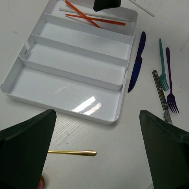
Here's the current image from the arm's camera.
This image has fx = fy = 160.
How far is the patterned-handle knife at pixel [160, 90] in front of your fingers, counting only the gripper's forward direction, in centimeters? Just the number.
19.5
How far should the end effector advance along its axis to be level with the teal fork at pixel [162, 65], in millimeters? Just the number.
273
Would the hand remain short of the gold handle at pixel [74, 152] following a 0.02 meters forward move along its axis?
yes
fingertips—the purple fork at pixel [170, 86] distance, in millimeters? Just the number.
342
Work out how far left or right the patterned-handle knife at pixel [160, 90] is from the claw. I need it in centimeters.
right by 15.9
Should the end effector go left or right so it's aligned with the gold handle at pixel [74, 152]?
left
